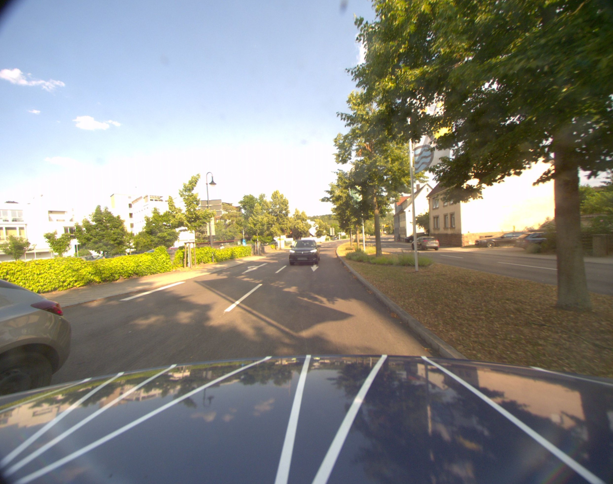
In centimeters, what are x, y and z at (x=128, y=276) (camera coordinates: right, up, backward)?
(-791, -156, -1006)

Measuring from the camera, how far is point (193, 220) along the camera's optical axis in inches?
551

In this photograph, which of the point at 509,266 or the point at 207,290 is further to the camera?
the point at 509,266

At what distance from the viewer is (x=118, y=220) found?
26056 mm

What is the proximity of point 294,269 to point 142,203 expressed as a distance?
8082 centimetres

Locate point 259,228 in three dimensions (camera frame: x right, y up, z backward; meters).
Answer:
(-5.22, 1.44, -25.05)

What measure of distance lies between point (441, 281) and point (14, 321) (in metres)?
8.85

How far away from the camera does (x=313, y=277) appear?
33.0ft

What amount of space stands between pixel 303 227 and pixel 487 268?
128 ft

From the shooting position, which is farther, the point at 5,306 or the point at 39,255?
the point at 39,255

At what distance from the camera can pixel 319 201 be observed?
14397 mm

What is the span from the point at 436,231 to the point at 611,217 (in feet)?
57.6

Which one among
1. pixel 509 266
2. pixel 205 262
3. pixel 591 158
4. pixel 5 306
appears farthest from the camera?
pixel 205 262

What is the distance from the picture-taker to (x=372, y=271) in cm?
1037

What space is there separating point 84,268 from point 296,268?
9.17 metres

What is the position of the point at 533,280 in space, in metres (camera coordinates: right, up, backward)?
(7.95, -1.34, -7.76)

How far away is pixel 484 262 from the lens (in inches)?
503

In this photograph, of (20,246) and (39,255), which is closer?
(20,246)

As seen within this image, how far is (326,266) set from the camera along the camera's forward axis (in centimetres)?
1379

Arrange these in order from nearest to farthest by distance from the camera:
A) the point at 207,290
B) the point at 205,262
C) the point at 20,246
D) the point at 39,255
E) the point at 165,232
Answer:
1. the point at 207,290
2. the point at 205,262
3. the point at 165,232
4. the point at 20,246
5. the point at 39,255

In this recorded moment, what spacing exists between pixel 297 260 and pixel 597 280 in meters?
12.1

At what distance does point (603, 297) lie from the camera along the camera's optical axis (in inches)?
217

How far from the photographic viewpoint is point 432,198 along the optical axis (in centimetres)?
3258
